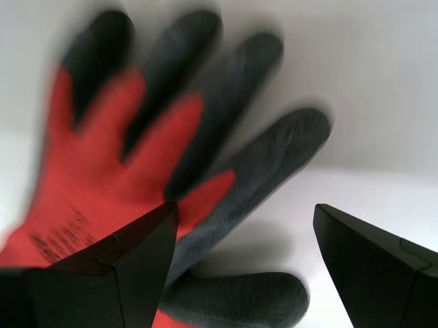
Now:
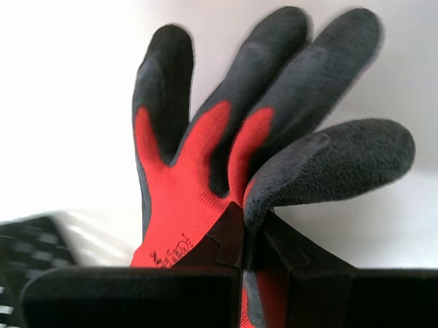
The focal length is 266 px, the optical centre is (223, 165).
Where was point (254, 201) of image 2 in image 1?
moved
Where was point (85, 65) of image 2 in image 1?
out of view
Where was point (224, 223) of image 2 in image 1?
on the gripper
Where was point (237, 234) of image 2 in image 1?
on the gripper
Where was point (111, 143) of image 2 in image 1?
out of view
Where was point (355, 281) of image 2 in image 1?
on the gripper
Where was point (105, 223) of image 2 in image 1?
out of view
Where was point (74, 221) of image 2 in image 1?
out of view
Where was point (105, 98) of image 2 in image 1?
out of view
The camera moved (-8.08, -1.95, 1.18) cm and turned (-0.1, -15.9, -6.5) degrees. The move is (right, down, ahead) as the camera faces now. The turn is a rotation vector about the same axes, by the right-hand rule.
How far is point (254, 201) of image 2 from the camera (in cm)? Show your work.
In image 1: it moved, so can't triangulate
Estimated depth ≈ 8.5 cm
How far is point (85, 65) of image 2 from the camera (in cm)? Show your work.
In image 1: out of view, so can't triangulate
Estimated depth ≈ 20.1 cm
